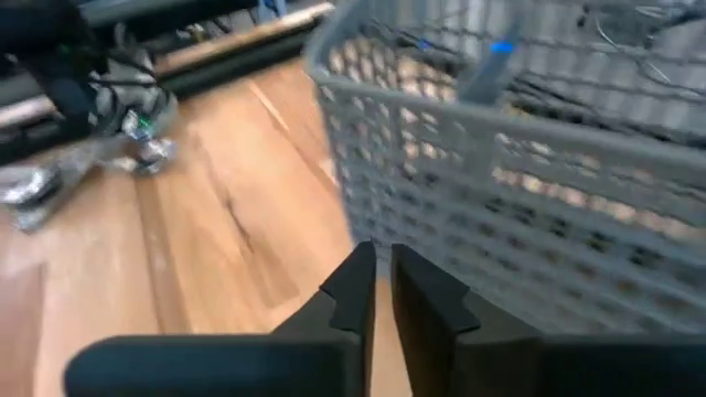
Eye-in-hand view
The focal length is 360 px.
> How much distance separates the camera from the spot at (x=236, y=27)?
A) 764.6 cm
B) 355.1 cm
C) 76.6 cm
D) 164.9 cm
C
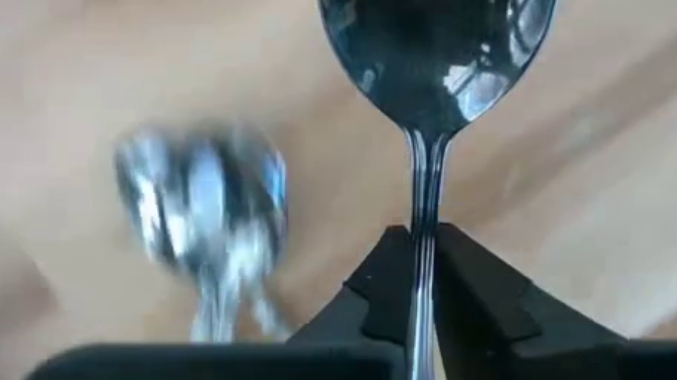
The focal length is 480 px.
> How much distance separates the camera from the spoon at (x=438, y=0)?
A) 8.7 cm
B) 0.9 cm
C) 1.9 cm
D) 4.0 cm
A
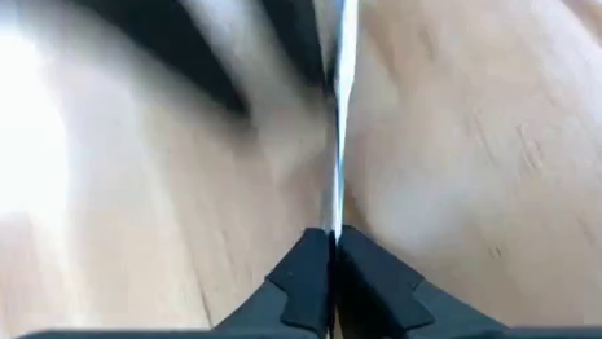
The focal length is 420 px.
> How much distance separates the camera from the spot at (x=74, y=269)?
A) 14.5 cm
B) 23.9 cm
A
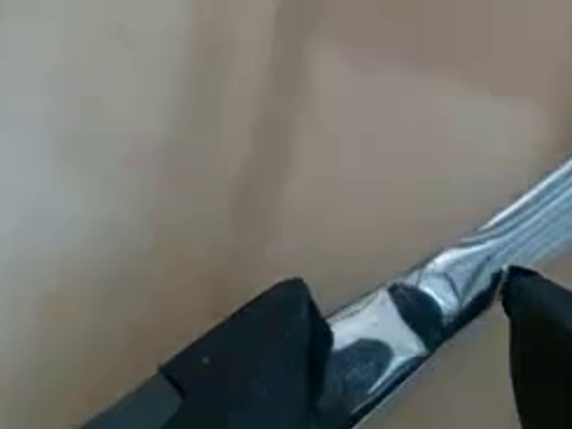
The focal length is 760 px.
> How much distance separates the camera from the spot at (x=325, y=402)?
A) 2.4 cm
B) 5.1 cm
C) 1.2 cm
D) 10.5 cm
D
